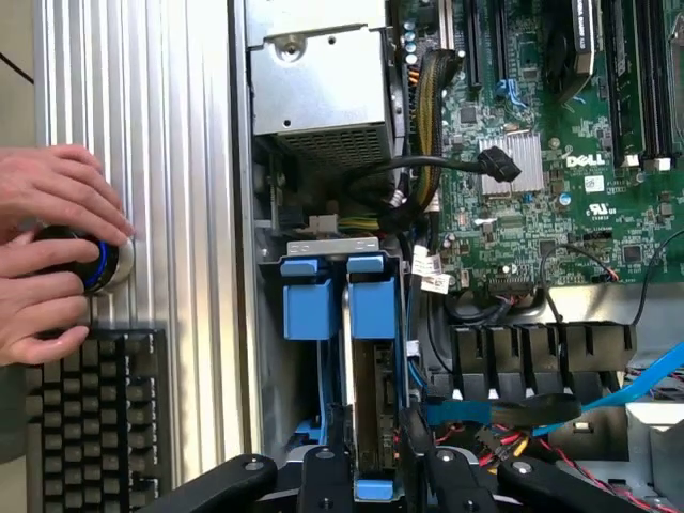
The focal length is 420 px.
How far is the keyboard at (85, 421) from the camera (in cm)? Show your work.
Physical size ≈ 12.5 cm
Opposite edges: (28, 422), (169, 420)
Size in the image = √((169 - 28)² + (422 - 420)²) = 141 px
Distance from the camera = focal length × physical size / size in the image = 420 × 12.5 / 141 = 37.2 cm
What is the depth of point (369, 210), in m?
0.325
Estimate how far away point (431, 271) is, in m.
0.270
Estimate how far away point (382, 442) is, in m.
0.198
